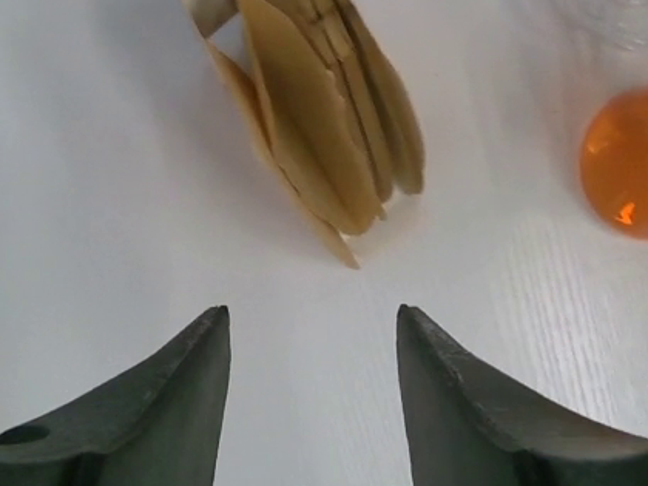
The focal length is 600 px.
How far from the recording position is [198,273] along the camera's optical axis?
33.8cm

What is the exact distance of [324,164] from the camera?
0.970ft

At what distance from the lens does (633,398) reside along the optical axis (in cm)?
34.3

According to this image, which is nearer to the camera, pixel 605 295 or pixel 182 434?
pixel 182 434

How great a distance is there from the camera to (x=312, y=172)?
289 mm

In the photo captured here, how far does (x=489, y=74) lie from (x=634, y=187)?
0.332 ft

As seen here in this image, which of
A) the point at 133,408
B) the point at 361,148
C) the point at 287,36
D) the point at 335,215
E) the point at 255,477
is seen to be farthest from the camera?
the point at 255,477

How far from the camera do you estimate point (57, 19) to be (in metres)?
0.341

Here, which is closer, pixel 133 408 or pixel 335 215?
pixel 133 408

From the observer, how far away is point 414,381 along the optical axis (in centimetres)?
12.6

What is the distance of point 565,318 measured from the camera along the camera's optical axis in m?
0.344

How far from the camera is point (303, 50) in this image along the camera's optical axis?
0.232 m

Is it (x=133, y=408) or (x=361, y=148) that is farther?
(x=361, y=148)

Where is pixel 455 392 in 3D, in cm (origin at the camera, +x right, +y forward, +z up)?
(2.0, 9.2, -2.3)

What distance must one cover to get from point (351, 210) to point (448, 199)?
0.214 feet

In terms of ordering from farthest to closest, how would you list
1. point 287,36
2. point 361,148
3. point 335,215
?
point 335,215 → point 361,148 → point 287,36

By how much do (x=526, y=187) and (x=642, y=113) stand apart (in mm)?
69

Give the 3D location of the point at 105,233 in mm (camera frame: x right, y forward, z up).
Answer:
(-123, 338, 5)

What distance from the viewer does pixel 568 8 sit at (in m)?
0.350

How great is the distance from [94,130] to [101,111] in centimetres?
1.1

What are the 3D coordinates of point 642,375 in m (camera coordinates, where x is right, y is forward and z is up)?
(0.183, 0.344, -0.076)

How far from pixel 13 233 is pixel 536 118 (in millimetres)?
305

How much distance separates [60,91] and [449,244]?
237 millimetres
